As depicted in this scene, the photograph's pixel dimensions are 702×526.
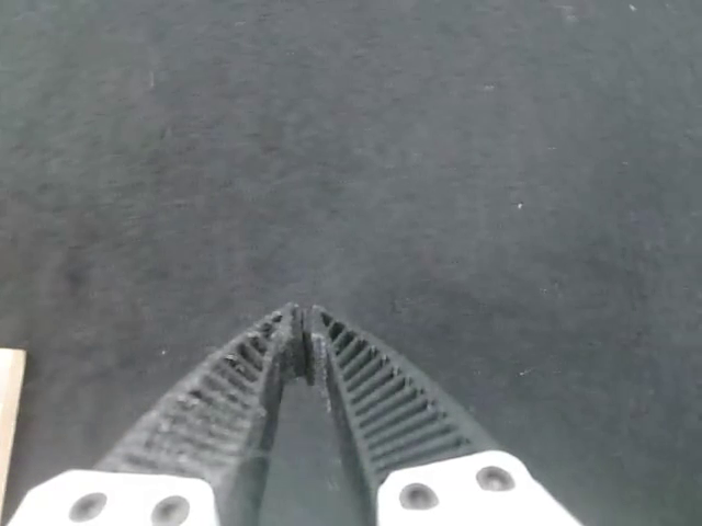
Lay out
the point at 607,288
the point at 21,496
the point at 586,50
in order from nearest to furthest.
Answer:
the point at 21,496 → the point at 607,288 → the point at 586,50

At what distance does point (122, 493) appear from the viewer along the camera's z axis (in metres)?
0.073

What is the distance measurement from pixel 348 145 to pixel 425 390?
0.111m

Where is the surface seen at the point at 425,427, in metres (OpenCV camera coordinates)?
(0.014, 0.031, 0.090)

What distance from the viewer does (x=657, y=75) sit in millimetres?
197

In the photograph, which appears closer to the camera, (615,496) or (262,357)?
(262,357)

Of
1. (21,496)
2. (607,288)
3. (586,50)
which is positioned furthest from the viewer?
(586,50)

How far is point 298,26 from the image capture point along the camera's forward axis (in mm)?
195

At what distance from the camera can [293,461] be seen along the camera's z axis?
159 millimetres

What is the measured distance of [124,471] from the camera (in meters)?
0.080

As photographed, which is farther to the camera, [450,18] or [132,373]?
[450,18]

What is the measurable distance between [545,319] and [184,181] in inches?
5.34

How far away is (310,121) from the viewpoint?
0.186 metres

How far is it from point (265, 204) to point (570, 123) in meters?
0.119

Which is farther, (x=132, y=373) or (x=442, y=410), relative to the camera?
(x=132, y=373)

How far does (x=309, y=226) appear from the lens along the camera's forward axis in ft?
0.580

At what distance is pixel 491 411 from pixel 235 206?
0.112 meters

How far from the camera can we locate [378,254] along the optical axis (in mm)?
175

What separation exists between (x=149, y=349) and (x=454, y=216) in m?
0.114

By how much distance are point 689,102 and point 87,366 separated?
9.48 inches

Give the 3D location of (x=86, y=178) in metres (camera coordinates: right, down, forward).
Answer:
(-0.092, -0.027, 0.177)

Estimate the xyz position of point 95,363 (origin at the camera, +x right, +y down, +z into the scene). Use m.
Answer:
(-0.081, 0.035, 0.163)

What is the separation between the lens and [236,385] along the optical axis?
0.328 ft
